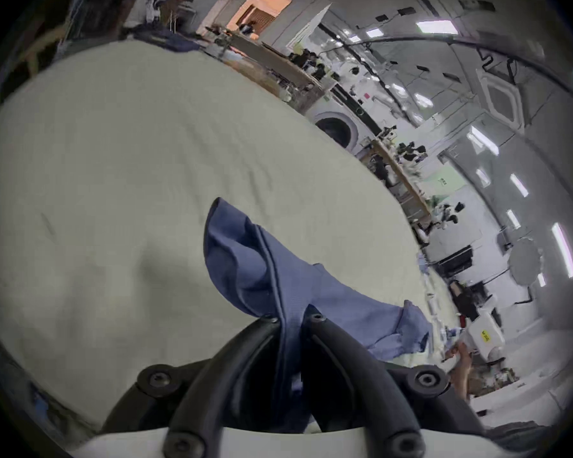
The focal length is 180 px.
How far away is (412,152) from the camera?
11.446ft

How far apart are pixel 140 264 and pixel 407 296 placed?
2.389 feet

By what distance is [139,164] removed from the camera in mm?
189

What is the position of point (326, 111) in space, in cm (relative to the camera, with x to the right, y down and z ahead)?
(30.9, -90.7, 119.9)

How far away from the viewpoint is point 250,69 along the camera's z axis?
4.466 ft

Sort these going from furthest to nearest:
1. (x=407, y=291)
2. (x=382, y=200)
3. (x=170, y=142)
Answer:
(x=382, y=200) > (x=407, y=291) > (x=170, y=142)

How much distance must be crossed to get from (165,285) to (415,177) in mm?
5278

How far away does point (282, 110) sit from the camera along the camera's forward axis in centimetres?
69.1

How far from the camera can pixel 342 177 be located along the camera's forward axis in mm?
675

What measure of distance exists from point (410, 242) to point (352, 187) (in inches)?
24.19

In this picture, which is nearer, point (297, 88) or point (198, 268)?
point (198, 268)

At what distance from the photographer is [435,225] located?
325.6 cm

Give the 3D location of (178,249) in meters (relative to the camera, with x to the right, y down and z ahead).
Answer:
(-0.124, 0.024, 0.186)

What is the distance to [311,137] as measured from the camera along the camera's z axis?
717 millimetres

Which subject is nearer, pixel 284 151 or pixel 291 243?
pixel 291 243

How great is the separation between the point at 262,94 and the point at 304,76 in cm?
68.0

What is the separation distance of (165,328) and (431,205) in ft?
17.274

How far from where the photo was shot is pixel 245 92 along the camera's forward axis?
551mm

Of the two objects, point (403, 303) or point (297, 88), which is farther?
point (297, 88)

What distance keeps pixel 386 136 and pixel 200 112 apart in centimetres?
717.5

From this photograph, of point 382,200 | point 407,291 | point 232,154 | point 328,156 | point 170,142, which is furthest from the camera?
point 382,200

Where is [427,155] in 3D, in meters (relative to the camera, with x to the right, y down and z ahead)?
(5.242, -2.720, 5.073)

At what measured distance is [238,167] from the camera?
31.5cm
